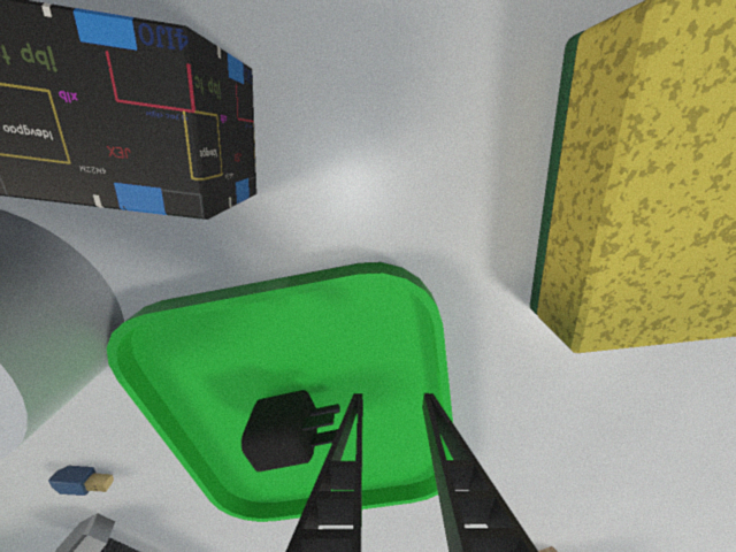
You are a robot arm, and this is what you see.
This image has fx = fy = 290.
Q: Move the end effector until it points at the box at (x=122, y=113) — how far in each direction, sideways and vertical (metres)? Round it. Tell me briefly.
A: 0.07 m to the left and 0.10 m up to line up with the box at (x=122, y=113).
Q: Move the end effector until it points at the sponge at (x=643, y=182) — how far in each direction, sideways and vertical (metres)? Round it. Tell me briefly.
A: 0.07 m to the right and 0.08 m up to line up with the sponge at (x=643, y=182).
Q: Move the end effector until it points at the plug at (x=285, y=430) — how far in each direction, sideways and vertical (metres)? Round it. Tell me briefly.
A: 0.05 m to the left and 0.03 m down to line up with the plug at (x=285, y=430).
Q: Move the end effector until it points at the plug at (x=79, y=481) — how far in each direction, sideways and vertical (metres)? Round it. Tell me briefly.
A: 0.19 m to the left and 0.11 m down to line up with the plug at (x=79, y=481).
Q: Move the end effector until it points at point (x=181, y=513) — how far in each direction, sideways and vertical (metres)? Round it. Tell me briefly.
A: 0.15 m to the left and 0.17 m down to line up with point (x=181, y=513).
